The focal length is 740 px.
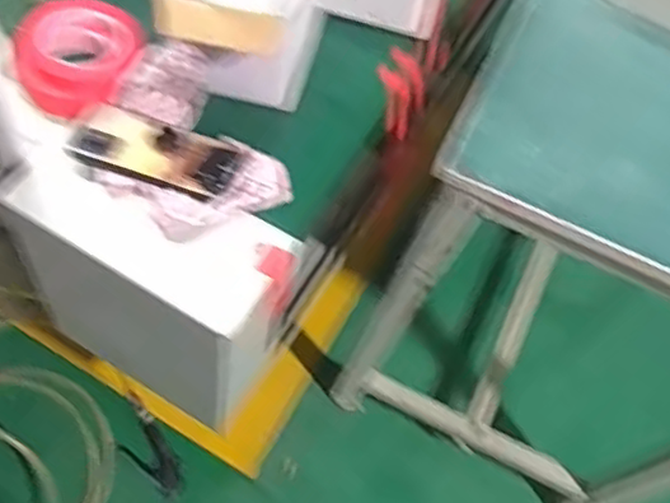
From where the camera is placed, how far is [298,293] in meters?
1.006

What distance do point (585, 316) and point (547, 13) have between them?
0.691 meters

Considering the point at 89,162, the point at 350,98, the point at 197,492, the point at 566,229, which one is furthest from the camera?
the point at 197,492

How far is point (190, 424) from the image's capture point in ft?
4.282

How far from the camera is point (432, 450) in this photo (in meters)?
1.425

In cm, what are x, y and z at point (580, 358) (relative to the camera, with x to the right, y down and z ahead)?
(43.6, 19.4, 140.7)

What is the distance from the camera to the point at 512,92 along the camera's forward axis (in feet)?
2.854

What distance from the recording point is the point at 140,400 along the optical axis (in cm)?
130.9

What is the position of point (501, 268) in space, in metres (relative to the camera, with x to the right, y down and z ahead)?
(0.321, 0.033, 1.517)

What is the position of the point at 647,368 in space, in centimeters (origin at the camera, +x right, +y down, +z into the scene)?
(52.6, 20.1, 134.5)

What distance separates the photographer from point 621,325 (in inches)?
54.79

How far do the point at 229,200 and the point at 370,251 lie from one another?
46.9 centimetres

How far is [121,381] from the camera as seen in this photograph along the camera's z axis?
4.305ft

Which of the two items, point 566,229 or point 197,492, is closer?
point 566,229

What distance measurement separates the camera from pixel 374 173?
3.345 feet

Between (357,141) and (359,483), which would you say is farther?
(359,483)

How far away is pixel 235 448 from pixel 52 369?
14.57 inches

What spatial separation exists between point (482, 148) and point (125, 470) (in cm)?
88.1

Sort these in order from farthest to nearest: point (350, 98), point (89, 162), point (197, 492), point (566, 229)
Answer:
point (197, 492) → point (350, 98) → point (566, 229) → point (89, 162)

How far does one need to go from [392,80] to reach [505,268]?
776mm

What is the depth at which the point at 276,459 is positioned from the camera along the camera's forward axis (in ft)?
4.426

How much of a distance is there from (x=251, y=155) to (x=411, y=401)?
69.5cm

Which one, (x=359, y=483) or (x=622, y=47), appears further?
(x=359, y=483)
